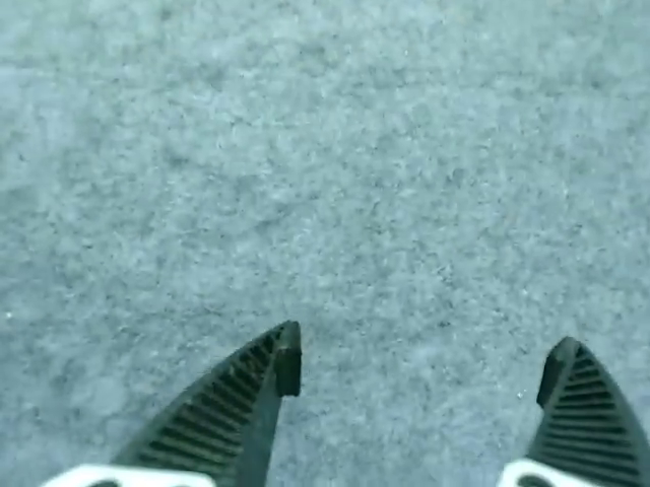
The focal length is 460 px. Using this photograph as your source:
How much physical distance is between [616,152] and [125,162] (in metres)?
0.183

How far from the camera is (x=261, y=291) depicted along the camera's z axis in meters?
0.150

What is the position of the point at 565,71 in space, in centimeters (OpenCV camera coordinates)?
(9.3, -7.0, 18.7)

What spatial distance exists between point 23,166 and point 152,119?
44 mm

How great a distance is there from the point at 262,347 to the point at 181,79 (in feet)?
0.350

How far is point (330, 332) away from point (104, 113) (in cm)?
10.8

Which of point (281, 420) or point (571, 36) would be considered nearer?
point (281, 420)

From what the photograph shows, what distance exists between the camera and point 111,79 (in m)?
0.162

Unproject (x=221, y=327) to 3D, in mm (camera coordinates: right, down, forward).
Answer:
(-36, 26, 146)

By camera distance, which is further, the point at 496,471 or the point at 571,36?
the point at 571,36

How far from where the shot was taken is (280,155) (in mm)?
162

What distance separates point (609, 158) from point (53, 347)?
0.206 meters

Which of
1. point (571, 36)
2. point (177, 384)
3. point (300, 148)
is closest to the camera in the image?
point (177, 384)

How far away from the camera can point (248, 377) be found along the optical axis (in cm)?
10.2

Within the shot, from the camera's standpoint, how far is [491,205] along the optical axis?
0.168 m

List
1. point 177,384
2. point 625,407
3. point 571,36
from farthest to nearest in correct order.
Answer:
point 571,36 → point 177,384 → point 625,407

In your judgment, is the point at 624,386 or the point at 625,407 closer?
the point at 625,407

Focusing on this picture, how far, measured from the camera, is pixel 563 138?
0.179m

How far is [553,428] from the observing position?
85mm

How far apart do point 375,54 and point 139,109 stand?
0.089 metres

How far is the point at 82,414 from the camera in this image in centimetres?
13.6

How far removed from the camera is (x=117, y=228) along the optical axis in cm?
14.9

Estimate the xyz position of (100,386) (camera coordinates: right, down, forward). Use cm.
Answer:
(-7.0, 4.2, 13.8)
